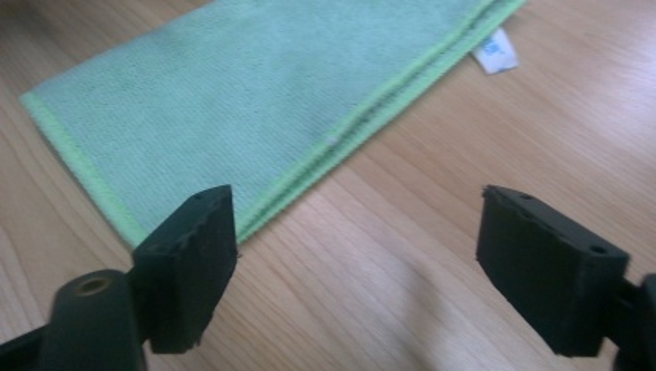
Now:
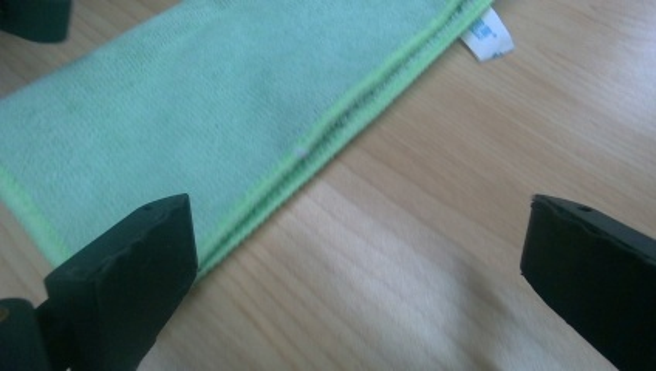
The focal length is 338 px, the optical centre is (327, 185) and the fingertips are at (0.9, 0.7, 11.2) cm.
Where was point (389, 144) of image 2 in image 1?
[405, 140]
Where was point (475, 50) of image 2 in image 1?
[484, 64]
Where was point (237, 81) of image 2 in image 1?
[274, 73]
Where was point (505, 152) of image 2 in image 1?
[505, 154]
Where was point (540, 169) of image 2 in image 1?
[534, 171]
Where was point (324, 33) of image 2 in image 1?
[352, 37]
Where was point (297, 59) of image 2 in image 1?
[328, 59]
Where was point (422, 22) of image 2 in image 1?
[439, 35]
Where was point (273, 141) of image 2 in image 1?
[306, 129]
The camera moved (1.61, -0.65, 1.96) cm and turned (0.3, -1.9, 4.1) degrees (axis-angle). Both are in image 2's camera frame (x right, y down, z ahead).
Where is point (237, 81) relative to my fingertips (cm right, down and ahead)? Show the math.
Same point in image 1: (274, 73)
Lens distortion: small
With the camera's turn undone = (274, 73) rotated by (-0.3, 1.9, -4.1) degrees = (278, 79)
Shift in x = 278 - 237 = 41 px
Pixels from centre = 278 - 327 = -49 px
Depth = (focal length * move right - pixels from centre * move ahead) / shift = (338 * 1.61 - (-49) * 1.96) / 41 = (544.18 - (-96.04)) / 41 = 640.22 / 41 = 15.6 cm
Right of the camera = (x - centre x) * depth / focal length = (237 - 327) * 15.6 / 338 = -4.2 cm
Down from the camera = (y - centre y) * depth / focal length = (81 - 185) * 15.6 / 338 = -4.8 cm
Offset = (right, down, depth) - fingertips = (-4.2, -4.8, 15.6) - (0.9, 0.7, 11.2) = (-5.1, -5.5, 4.4) cm
Between the fingers? no
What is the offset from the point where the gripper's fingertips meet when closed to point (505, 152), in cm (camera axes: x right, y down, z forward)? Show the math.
Same point in image 1: (505, 154)
Lens distortion: small
With the camera's turn undone = (505, 154) rotated by (-0.3, 1.9, -4.1) degrees = (517, 142)
Shift in x = 517 - 505 = 12 px
Pixels from centre = 517 - 327 = 190 px
Depth = (focal length * move right - pixels from centre * move ahead) / shift = (338 * 1.61 - 190 * 1.96) / 12 = (544.18 - 372.4) / 12 = 171.78 / 12 = 14.3 cm
Right of the camera = (x - centre x) * depth / focal length = (505 - 327) * 14.3 / 338 = 7.5 cm
Down from the camera = (y - centre y) * depth / focal length = (152 - 185) * 14.3 / 338 = -1.4 cm
Offset = (right, down, depth) - fingertips = (7.5, -1.4, 14.3) - (0.9, 0.7, 11.2) = (6.6, -2.1, 3.1) cm
Between the fingers? no
